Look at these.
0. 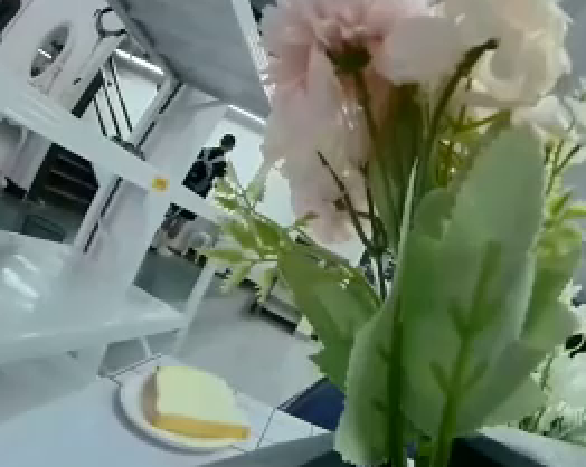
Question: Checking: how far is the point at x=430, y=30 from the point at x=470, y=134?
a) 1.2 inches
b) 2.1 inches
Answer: a)

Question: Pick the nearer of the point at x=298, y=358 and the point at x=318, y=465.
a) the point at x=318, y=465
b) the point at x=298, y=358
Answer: a)

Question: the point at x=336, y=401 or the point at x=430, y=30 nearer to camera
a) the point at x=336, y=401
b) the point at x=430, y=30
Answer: b)

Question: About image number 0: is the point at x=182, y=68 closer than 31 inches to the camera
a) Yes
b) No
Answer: b)

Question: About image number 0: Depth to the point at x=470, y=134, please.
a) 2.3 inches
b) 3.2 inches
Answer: b)

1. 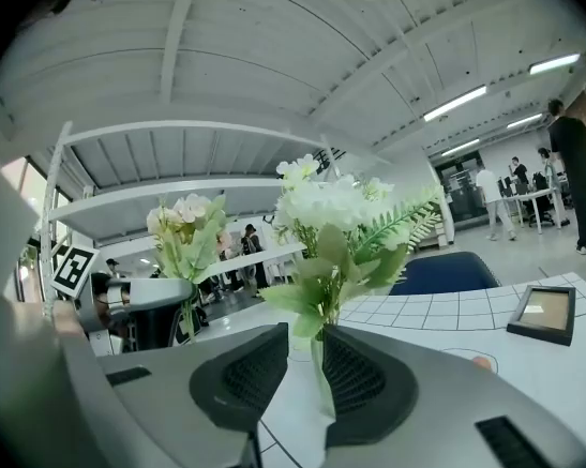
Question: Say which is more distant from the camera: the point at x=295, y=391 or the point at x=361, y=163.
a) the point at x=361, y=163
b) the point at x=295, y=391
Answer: a)

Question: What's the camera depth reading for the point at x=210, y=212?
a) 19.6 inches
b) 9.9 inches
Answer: b)

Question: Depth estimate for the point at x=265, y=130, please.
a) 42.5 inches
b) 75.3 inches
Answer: a)

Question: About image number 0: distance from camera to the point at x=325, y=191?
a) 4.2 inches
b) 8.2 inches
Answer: a)

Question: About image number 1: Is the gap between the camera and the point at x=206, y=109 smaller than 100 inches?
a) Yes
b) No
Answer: a)

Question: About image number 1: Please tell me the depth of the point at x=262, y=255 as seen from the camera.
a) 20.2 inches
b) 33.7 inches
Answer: b)

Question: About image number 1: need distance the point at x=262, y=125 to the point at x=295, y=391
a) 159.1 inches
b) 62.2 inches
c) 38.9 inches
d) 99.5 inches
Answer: d)

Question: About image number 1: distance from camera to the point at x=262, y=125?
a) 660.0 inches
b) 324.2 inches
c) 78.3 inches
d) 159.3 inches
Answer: c)

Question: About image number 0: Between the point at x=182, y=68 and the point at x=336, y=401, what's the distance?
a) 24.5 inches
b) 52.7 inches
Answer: b)

